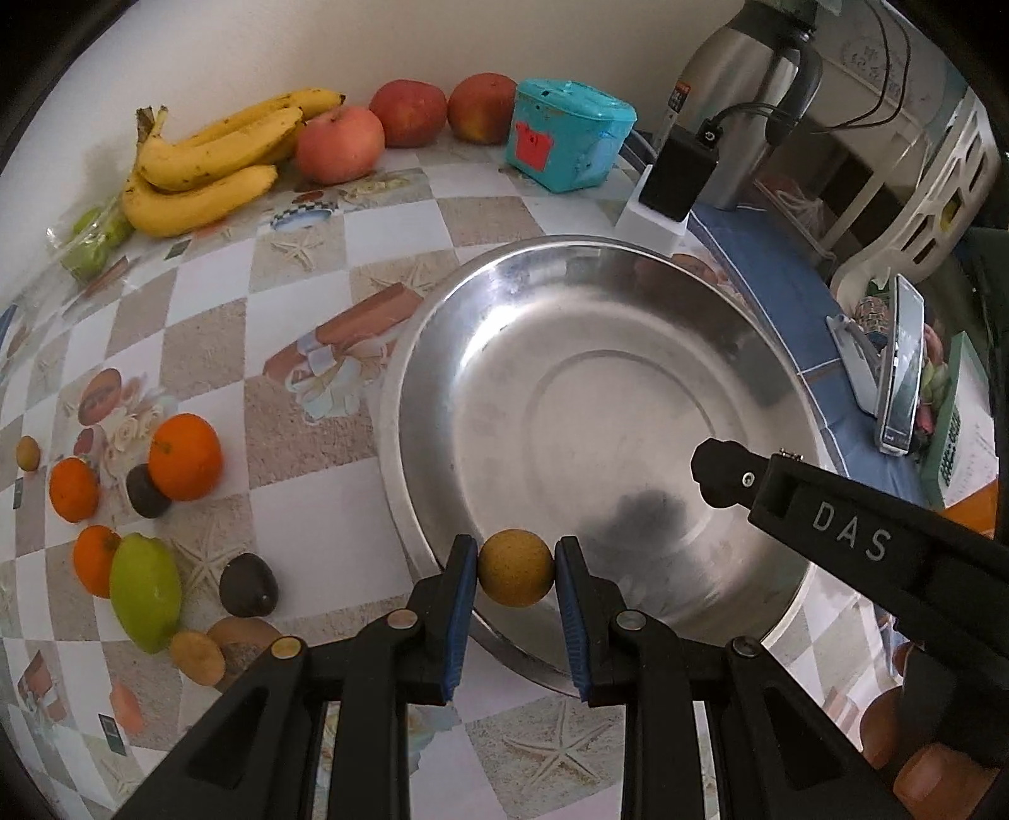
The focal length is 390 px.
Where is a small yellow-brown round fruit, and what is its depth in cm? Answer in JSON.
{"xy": [516, 568], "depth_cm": 11.1}
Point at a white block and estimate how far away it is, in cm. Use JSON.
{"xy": [651, 227], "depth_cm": 23.7}
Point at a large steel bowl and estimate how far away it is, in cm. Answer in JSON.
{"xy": [631, 328], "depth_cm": 21.7}
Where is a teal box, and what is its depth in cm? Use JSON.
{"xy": [568, 134], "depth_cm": 21.4}
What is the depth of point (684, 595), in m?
0.165
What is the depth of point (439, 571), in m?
0.122
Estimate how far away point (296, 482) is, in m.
0.156
